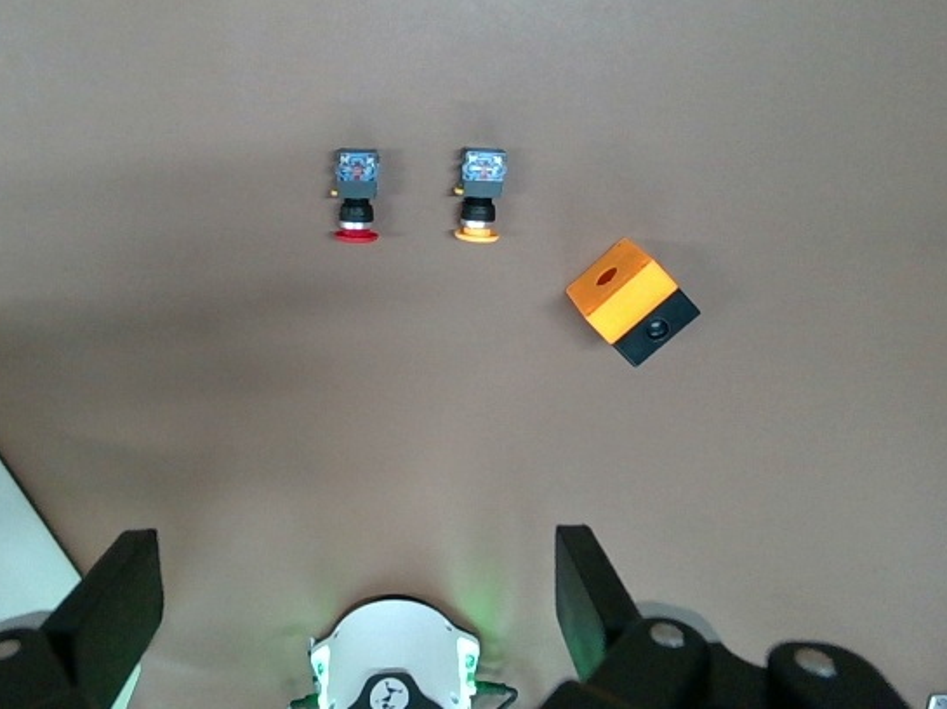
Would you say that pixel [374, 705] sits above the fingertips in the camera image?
No.
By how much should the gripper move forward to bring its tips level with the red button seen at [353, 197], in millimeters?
411 millimeters forward.
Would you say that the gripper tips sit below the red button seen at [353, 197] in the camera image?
Yes.
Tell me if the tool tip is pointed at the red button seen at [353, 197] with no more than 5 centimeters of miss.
No.
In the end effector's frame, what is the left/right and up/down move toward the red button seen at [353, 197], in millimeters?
25 millimeters left, 94 millimeters up.
